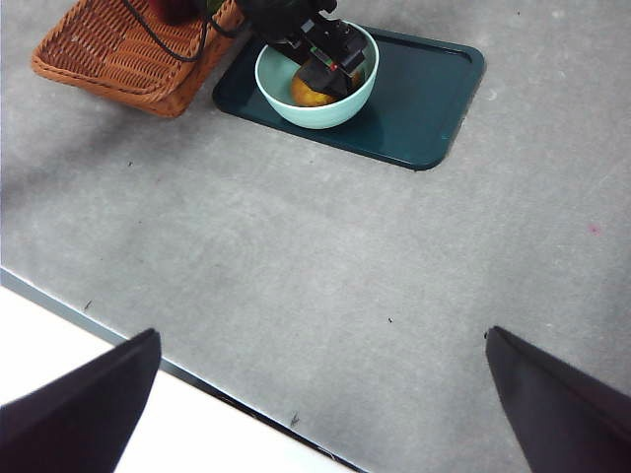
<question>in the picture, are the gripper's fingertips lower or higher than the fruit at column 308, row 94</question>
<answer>lower</answer>
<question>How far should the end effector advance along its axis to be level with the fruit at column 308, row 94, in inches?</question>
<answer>14 in</answer>
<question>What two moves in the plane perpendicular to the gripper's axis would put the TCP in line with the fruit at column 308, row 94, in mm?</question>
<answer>left 15 mm, then up 43 mm</answer>
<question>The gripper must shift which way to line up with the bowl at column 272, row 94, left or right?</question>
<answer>left</answer>
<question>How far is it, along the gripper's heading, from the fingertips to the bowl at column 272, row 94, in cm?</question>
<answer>35 cm</answer>
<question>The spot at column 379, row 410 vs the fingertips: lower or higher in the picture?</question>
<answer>lower</answer>
